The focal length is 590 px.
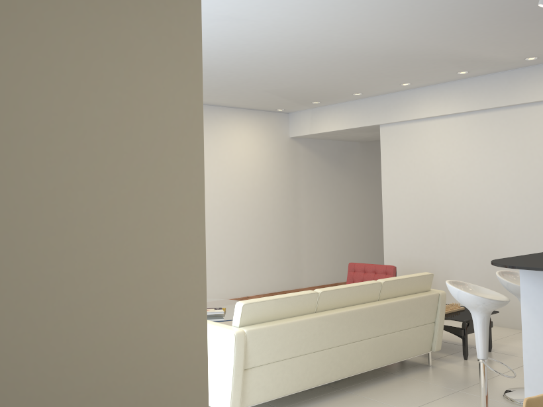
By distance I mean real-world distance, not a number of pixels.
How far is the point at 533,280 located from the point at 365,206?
7.56m

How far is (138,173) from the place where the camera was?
1.95 metres

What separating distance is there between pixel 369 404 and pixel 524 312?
4.80 ft

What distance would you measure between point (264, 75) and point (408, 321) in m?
3.41

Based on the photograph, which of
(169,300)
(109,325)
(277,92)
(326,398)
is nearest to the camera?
(109,325)

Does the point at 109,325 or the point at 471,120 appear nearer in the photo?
the point at 109,325

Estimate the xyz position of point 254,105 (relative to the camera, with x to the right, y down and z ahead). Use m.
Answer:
(-0.27, -1.58, 9.39)

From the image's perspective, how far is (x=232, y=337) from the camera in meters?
4.14

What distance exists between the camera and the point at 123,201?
1917mm

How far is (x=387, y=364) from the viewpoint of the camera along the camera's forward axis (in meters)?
5.43

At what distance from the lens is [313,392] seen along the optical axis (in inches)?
201

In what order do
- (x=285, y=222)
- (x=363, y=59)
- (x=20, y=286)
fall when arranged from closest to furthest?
(x=20, y=286)
(x=363, y=59)
(x=285, y=222)

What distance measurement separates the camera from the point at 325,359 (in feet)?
15.7

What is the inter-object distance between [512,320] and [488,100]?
2.76 m

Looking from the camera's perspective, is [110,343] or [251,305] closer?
[110,343]

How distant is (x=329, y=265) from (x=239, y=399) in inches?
269

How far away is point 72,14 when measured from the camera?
181 cm

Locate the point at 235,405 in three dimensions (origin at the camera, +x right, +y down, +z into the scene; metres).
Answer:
(-0.26, 1.42, 4.20)

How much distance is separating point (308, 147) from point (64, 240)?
899 centimetres

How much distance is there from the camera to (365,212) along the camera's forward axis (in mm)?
11602

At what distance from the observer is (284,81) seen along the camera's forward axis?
24.7ft

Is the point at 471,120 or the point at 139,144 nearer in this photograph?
the point at 139,144

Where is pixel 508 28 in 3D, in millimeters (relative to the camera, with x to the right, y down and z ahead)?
(2200, -1622, 5438)
